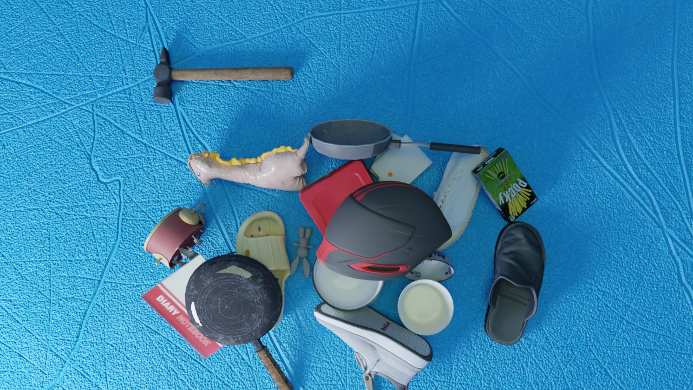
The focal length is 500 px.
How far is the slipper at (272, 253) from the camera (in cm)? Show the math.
Opposite edges: (260, 211), (274, 327)
Actual span parallel to the image plane: about 25.0 cm
Span in pixels = sqrt((274 - 260)^2 + (327 - 211)^2) = 117 px
Distance = focal length * actual span / span in pixels = 500 * 25.0 / 117 = 106.8 cm
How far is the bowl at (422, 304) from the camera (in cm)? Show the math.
Opposite edges: (397, 307), (453, 307)
Actual span parallel to the image plane: about 12.0 cm
Span in pixels = 453 - 397 = 56 px
Distance = focal length * actual span / span in pixels = 500 * 12.0 / 56 = 107.1 cm
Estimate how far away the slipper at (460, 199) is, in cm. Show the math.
Opposite edges: (477, 146), (444, 249)
Actual span parallel to the image plane: about 23.3 cm
Span in pixels = sqrt((477 - 444)^2 + (249 - 146)^2) = 108 px
Distance = focal length * actual span / span in pixels = 500 * 23.3 / 108 = 107.9 cm
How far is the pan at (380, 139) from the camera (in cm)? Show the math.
Opposite edges: (313, 147), (483, 147)
Actual span parallel to the image plane: about 35.4 cm
Span in pixels = 483 - 313 = 170 px
Distance = focal length * actual span / span in pixels = 500 * 35.4 / 170 = 104.1 cm
